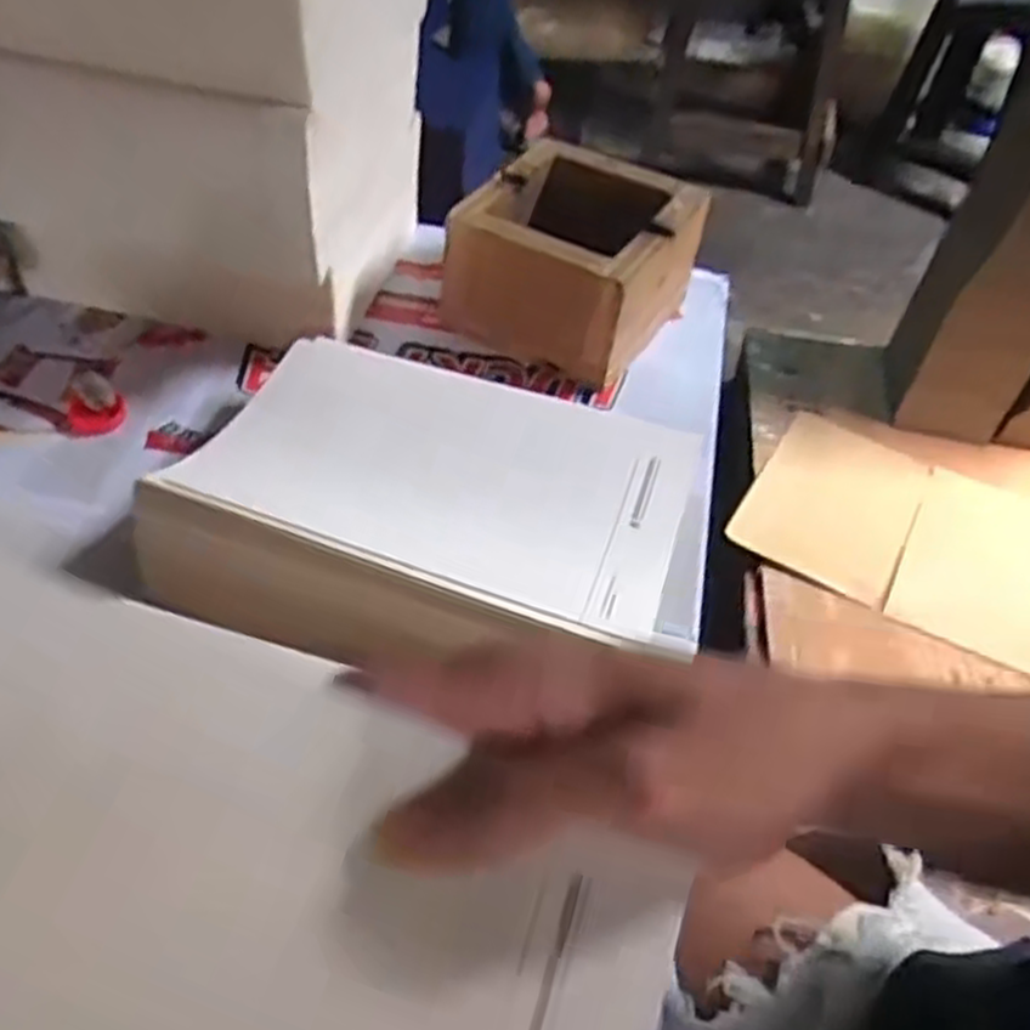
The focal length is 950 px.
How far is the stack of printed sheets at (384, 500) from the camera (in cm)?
47.1
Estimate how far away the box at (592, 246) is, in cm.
59.4
